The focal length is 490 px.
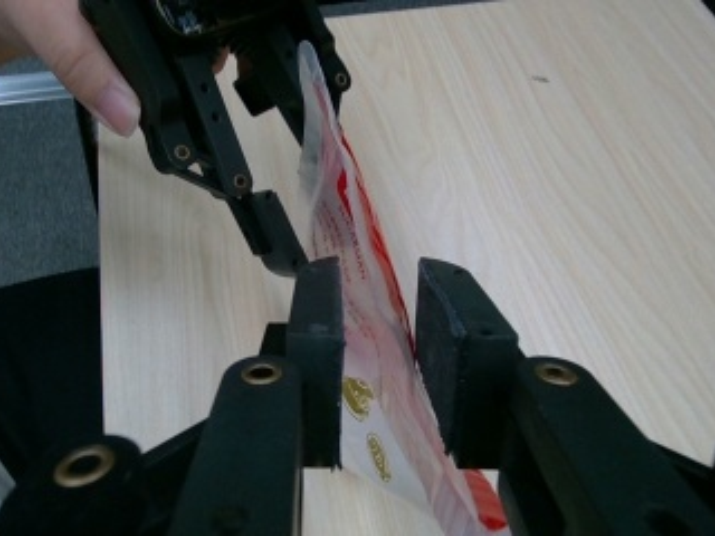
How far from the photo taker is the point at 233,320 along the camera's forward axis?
311 millimetres

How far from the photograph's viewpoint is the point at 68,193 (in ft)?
3.422

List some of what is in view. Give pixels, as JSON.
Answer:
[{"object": "pouch", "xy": [356, 257]}]

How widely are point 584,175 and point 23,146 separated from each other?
1.193 meters

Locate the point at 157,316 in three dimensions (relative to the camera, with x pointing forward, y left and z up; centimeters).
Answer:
(30.8, 12.9, -3.1)

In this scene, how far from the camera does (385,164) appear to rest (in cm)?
38.0

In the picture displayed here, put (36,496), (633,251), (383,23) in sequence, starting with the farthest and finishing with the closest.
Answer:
(383,23)
(633,251)
(36,496)

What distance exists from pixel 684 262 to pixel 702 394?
9.8 centimetres

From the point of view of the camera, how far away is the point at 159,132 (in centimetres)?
16.0

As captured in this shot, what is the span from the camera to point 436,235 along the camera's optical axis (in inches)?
13.97

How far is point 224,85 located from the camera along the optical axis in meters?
0.400

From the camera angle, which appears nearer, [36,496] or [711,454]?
[36,496]

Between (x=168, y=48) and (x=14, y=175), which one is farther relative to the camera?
(x=14, y=175)

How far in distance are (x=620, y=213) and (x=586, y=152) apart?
59mm

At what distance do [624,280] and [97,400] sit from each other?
396 mm

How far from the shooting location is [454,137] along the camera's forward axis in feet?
1.307

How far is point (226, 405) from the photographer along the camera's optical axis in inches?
2.51

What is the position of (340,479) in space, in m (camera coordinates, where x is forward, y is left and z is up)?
(0.276, 0.010, -0.120)
